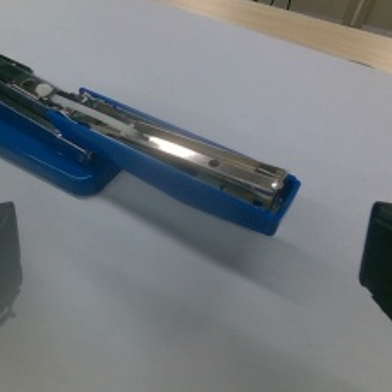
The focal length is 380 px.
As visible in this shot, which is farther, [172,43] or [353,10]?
[353,10]

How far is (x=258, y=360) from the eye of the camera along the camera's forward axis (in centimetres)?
13.6

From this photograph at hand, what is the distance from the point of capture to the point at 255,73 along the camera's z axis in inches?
10.13

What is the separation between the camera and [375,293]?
94 millimetres

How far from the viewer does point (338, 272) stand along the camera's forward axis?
0.534ft

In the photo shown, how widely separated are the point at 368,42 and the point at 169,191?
279 millimetres

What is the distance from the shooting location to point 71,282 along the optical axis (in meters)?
0.147

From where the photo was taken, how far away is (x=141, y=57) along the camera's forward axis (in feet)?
0.849

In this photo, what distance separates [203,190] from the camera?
14.4cm

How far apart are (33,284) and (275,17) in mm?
329

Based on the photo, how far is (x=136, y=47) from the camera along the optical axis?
0.267 meters

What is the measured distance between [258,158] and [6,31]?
0.716 feet

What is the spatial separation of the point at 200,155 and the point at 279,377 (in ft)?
0.279

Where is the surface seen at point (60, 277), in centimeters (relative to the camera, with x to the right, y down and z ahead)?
(-5.5, 3.3, 14.8)

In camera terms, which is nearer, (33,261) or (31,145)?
(33,261)

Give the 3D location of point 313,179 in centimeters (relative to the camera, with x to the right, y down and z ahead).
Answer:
(5.9, -0.8, 19.7)

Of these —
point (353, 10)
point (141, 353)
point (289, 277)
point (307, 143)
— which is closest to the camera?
point (141, 353)

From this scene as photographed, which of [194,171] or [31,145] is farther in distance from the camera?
[31,145]

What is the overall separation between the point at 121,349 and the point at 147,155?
7.5 cm

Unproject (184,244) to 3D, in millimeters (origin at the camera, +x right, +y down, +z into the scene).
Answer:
(-5, 21, 164)

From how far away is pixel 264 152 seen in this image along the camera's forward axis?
0.207 m

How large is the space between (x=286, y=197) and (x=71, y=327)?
0.094 metres

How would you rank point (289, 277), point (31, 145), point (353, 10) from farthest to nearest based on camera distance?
point (353, 10)
point (31, 145)
point (289, 277)
